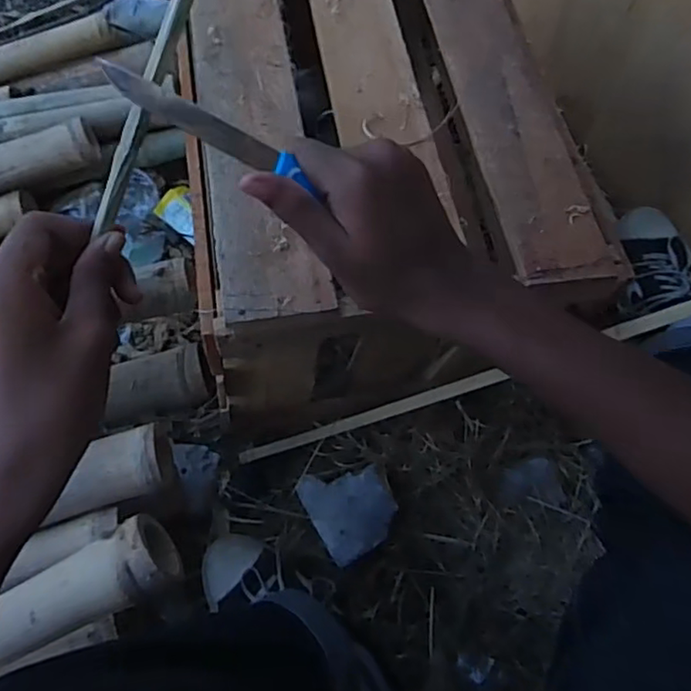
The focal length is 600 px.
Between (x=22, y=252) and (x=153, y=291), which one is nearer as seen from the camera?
(x=22, y=252)

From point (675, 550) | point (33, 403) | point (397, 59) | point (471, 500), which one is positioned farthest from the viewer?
point (471, 500)

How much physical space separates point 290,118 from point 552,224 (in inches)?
9.77

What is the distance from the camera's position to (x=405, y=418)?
2.444 feet

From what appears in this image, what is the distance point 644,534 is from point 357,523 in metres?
0.42

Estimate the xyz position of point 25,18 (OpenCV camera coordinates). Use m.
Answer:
(-0.606, -0.619, 1.122)

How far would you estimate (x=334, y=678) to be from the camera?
1.881 feet

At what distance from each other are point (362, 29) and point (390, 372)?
1.199 ft

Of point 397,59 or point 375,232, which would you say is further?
point 397,59

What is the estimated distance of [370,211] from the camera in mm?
295

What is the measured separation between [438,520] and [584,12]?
0.72 meters

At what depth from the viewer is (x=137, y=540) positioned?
20.39 inches

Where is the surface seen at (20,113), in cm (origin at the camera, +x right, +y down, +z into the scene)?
(-48.9, -34.9, 89.9)

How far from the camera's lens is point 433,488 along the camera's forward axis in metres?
0.76

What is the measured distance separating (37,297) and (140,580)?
1.040ft

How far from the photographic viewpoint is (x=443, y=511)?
766mm

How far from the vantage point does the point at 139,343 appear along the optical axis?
0.91 metres

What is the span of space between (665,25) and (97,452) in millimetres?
813

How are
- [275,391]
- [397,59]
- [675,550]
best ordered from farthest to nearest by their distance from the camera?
[275,391]
[397,59]
[675,550]

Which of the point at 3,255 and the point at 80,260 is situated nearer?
the point at 3,255

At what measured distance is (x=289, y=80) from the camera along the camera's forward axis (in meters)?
0.55

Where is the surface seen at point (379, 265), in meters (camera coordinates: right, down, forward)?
(0.017, -0.041, 0.302)

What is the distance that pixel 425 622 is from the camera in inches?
29.51
